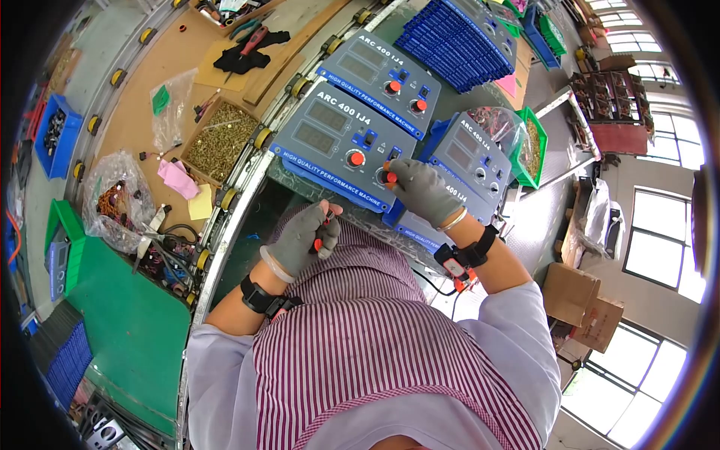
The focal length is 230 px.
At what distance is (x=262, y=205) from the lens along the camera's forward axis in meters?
1.144

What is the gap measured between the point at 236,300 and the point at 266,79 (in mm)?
471

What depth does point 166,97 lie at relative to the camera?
0.350 m

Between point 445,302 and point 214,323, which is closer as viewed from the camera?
point 214,323

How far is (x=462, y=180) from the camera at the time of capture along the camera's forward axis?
451 mm

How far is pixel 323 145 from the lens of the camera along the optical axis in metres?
0.356

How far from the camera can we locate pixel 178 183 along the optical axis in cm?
41.0

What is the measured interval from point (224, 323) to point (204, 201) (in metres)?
0.330

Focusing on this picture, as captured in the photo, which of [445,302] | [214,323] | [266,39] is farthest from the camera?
[445,302]

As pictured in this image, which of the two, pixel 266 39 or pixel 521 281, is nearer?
pixel 521 281

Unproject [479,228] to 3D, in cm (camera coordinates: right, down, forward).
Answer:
(17.9, 1.0, 30.8)

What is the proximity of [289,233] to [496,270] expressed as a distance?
30.1 cm

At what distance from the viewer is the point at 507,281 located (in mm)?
281

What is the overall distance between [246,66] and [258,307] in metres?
0.536

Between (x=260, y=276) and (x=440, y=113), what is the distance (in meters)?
0.556

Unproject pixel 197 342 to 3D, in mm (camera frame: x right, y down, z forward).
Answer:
(-215, 162, 221)

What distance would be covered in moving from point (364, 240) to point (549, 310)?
386.1 cm

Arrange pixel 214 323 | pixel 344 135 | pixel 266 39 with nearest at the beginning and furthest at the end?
pixel 214 323
pixel 344 135
pixel 266 39

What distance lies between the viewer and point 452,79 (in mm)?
485

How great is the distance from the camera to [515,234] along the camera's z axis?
1.901 metres

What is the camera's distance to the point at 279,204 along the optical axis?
1.194 metres

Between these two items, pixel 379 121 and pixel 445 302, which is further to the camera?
pixel 445 302

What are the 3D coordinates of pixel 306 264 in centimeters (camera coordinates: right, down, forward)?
(-7.4, 6.1, 32.1)
